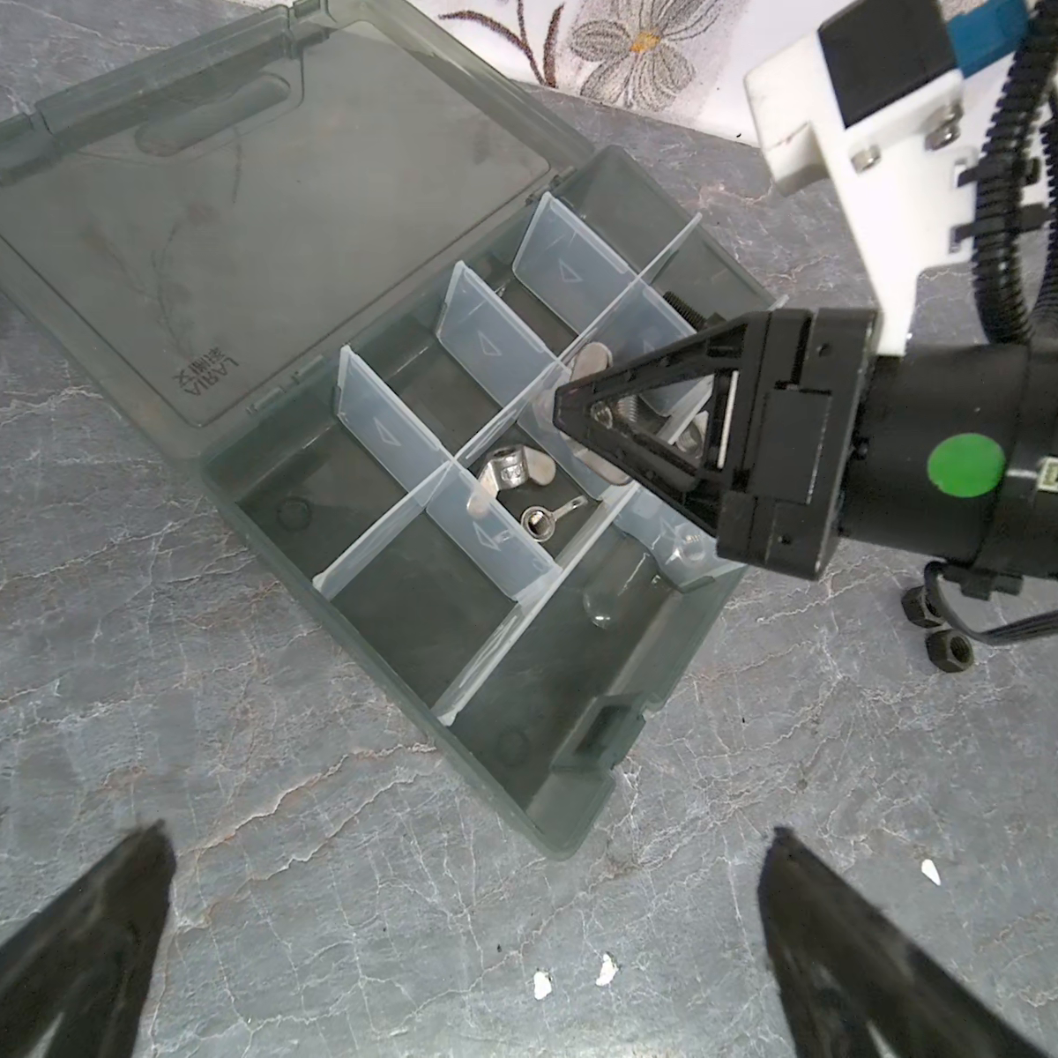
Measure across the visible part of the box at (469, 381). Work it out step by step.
Real size ≈ 40.5 cm
Opposite edges: (155, 54), (708, 629)
Size in the image = √((708 − 155)² + (629 − 54)²) = 798 px
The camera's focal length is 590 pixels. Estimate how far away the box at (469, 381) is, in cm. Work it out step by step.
Distance = focal length × real size / size in the image = 590 × 40.5 / 798 = 29.9 cm
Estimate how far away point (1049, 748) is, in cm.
35.4
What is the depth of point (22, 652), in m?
0.231
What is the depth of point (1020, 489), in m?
0.146
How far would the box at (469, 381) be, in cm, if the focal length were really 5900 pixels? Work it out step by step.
Distance = focal length × real size / size in the image = 5900 × 40.5 / 798 = 299.4 cm
